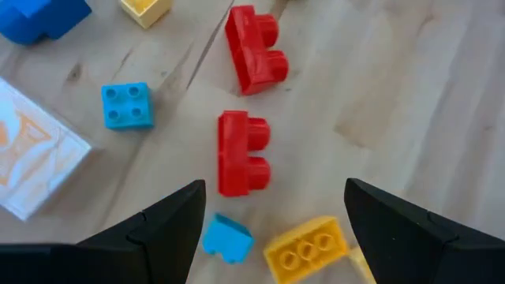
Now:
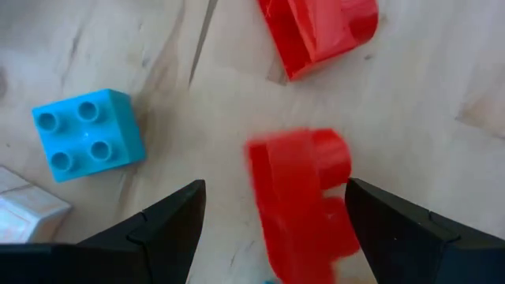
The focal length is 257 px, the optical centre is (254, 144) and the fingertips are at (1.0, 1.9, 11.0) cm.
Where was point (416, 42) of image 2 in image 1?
[313, 85]
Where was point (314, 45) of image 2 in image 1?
[252, 76]
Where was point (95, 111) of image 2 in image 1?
[137, 92]
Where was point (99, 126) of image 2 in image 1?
[137, 100]
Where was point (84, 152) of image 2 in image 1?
[127, 112]
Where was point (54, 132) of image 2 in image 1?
[113, 99]
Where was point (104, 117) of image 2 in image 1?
[141, 96]
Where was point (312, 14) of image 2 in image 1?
[253, 61]
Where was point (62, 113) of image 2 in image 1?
[119, 90]
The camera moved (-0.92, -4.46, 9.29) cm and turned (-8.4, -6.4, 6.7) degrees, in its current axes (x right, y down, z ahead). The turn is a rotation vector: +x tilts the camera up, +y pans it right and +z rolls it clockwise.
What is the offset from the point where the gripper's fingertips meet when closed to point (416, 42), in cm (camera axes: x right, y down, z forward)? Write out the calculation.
Match in image 1: (313, 85)
Lens distortion: small
With the camera's turn undone = (313, 85) rotated by (8.4, 6.4, -6.7) degrees = (338, 32)
Disparity in x = 338 − 416 = -78 px
Pixels from centre = 338 − 254 = 84 px
Depth = (focal length × move right − pixels from centre × move ahead) / disparity = (257 × (-0.92) − 84 × 9.29) / (-78) = (-236.44 − 780.36) / (-78) = -1016.8 / (-78) = 13.0 cm
Right of the camera ≈ 8.3 cm
Down from the camera ≈ -5.3 cm
From the fingertips = (right, down, depth) − fingertips = (8.3, -5.3, 13.0) − (1.0, 1.9, 11.0) = (7.3, -7.2, 2.0) cm
Is that point where the fingertips would close? no
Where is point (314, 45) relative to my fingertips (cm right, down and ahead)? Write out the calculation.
Match in image 1: (252, 76)
Lens distortion: small
With the camera's turn undone = (252, 76) rotated by (8.4, 6.4, -6.7) degrees = (271, 32)
Disparity in x = 271 − 314 = -43 px
Pixels from centre = 271 − 254 = 17 px
Depth = (focal length × move right − pixels from centre × move ahead) / disparity = (257 × (-0.92) − 17 × 9.29) / (-43) = (-236.44 − 157.93) / (-43) = -394.37 / (-43) = 9.2 cm
Right of the camera = (x − centre x) × depth / focal length = (314 − 254) × 9.2 / 257 = 2.1 cm
Down from the camera = (y − centre y) × depth / focal length = (45 − 144) × 9.2 / 257 = -3.5 cm
From the fingertips = (right, down, depth) − fingertips = (2.1, -3.5, 9.2) − (1.0, 1.9, 11.0) = (1.1, -5.4, -1.8) cm
Is that point where the fingertips would close? no
